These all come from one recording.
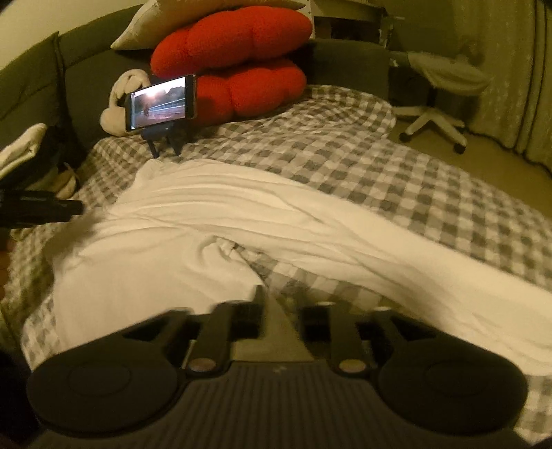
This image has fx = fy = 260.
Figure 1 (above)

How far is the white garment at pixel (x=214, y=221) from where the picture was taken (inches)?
9.3
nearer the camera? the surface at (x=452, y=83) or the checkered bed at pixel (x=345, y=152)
checkered bed at pixel (x=345, y=152)
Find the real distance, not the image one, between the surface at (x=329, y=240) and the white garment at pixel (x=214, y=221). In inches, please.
4.2
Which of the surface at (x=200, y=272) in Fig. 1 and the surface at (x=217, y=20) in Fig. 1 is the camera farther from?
surface at (x=217, y=20) in Fig. 1
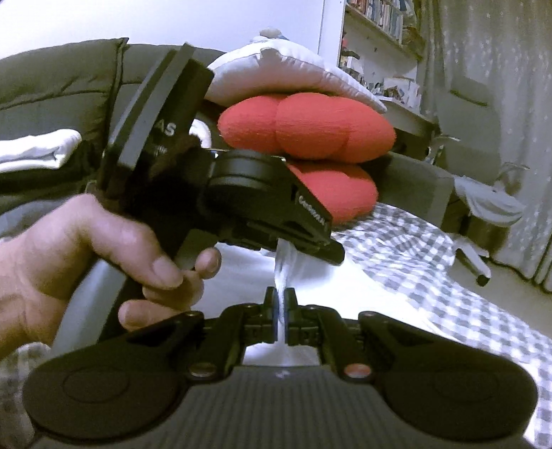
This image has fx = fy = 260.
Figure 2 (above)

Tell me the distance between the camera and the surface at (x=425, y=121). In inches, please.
49.0
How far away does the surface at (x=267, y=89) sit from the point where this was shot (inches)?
17.5
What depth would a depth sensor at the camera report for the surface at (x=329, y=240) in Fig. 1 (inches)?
8.4
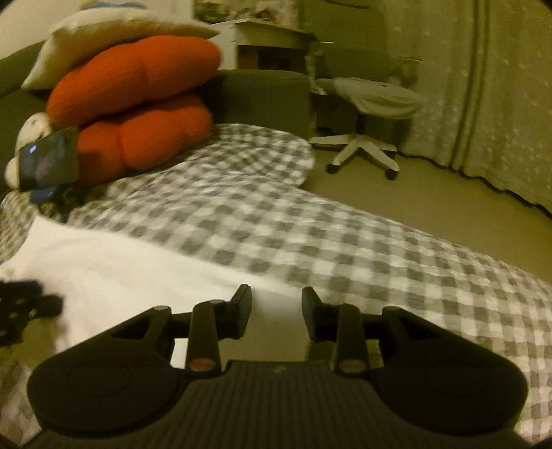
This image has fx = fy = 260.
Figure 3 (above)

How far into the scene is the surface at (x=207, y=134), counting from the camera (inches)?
18.1
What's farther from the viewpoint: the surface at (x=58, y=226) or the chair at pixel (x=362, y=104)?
chair at pixel (x=362, y=104)
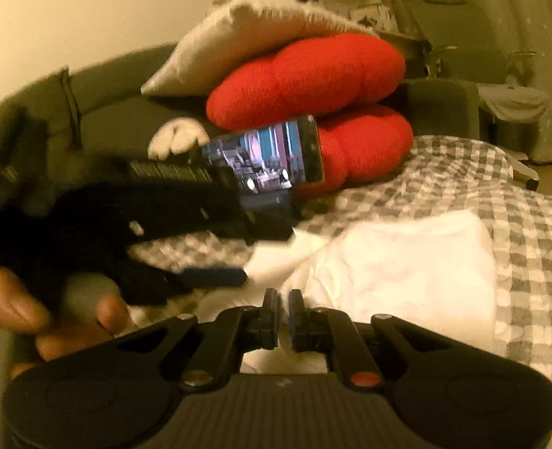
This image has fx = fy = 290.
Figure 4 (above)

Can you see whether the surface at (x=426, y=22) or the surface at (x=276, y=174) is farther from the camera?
surface at (x=426, y=22)
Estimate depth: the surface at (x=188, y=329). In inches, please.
3.1
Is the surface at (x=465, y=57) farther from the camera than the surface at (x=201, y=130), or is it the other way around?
surface at (x=465, y=57)
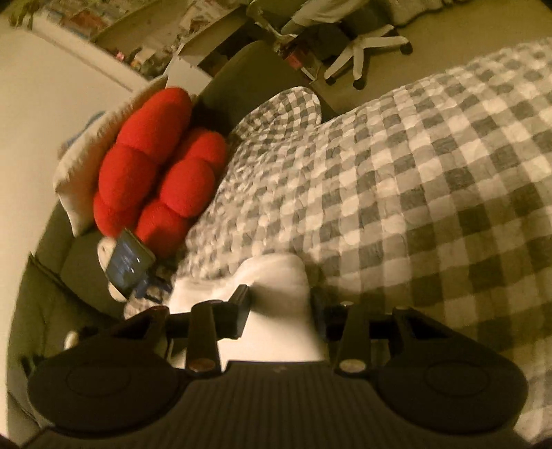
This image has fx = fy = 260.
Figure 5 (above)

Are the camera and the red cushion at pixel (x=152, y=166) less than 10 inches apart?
No
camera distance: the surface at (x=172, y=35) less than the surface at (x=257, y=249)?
No
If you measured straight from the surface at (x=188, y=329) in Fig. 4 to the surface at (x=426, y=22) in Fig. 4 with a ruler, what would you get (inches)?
63.7
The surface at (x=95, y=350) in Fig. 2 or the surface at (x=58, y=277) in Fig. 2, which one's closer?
surface at (x=95, y=350) in Fig. 2
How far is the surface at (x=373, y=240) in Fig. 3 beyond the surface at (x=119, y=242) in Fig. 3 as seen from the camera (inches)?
1.5
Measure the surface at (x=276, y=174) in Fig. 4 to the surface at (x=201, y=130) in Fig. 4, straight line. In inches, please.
9.5
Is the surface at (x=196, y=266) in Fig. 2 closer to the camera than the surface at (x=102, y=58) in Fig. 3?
Yes
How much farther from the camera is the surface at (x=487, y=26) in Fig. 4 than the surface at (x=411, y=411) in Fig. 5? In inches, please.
35.8
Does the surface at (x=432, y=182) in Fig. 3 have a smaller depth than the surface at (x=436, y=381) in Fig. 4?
No
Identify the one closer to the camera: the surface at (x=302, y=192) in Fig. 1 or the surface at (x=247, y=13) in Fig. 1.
surface at (x=302, y=192) in Fig. 1
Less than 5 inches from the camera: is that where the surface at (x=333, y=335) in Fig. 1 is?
Yes
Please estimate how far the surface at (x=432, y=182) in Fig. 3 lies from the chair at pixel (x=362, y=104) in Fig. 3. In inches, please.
24.8
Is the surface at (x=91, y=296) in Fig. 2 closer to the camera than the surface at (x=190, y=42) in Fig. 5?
Yes
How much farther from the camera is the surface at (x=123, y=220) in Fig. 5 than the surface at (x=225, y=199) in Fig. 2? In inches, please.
13.1
